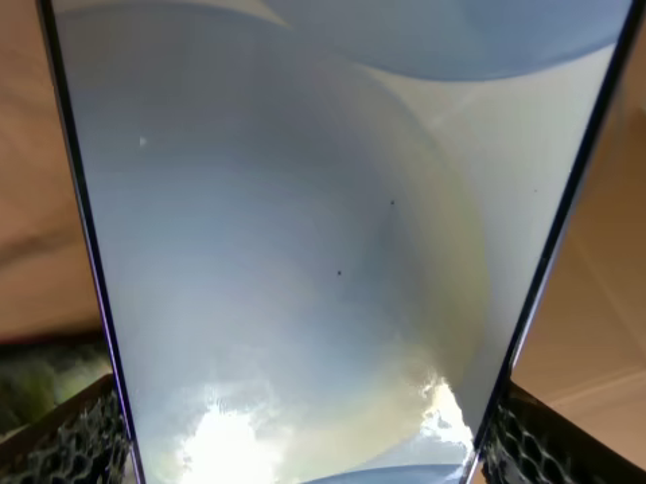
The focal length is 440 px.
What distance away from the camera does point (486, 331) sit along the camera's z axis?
3.07 inches

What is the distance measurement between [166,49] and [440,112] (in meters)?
0.038

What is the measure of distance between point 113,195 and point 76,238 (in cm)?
25.6

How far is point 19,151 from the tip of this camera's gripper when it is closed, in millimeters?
172

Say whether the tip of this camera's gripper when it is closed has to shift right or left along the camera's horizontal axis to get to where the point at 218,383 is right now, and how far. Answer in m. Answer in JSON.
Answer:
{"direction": "left", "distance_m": 0.017}

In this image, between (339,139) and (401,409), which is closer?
(339,139)

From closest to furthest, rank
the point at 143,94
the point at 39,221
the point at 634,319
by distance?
the point at 143,94, the point at 39,221, the point at 634,319

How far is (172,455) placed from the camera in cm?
9.2

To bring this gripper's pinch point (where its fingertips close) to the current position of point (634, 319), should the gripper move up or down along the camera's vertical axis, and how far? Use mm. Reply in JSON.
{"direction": "down", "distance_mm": 108}

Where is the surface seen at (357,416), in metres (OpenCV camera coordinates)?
(0.007, 0.035, 0.087)

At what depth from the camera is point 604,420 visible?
2.698 feet

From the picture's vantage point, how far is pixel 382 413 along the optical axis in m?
0.087

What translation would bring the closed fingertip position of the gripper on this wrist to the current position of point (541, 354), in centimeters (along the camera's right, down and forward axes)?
(43.1, 18.6, 76.7)

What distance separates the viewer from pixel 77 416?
7.2 centimetres

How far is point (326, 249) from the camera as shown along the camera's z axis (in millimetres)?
70

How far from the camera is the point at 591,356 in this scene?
83.1 centimetres

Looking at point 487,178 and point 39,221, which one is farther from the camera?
point 39,221

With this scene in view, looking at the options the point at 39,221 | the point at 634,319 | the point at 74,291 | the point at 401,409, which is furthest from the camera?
the point at 634,319

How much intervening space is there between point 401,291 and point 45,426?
0.060m

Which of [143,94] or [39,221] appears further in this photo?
[39,221]

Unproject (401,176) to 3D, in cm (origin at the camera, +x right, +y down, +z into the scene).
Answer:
(1.2, -1.0, 6.6)

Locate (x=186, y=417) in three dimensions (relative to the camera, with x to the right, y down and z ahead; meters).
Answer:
(-0.027, 0.035, 0.087)

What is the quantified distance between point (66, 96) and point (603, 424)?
39.94 inches

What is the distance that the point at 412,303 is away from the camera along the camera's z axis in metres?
0.075

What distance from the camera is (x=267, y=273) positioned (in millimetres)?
72

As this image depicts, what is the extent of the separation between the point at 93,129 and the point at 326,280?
0.042 meters
